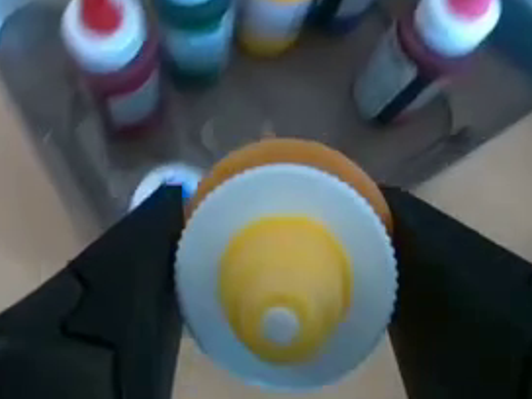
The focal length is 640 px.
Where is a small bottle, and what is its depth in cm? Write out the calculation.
Pixel: (427, 45)
Endpoints: (403, 15), (463, 66)
Span in the image = √((463 - 403)² + (66 - 15)²) = 79 px
Real span ≈ 3.1 cm
Distance from the camera = focal length · real span / span in the image = 640 · 3.1 / 79 = 25.1 cm
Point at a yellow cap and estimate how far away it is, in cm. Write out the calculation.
Pixel: (288, 278)
Endpoints: (286, 216), (286, 362)
Span in the image = 362 - 216 = 146 px
Real span ≈ 1.7 cm
Distance from the camera = focal length · real span / span in the image = 640 · 1.7 / 146 = 7.5 cm
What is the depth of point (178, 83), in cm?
32.0
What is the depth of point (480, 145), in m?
0.320
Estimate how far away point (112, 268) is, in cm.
7.4
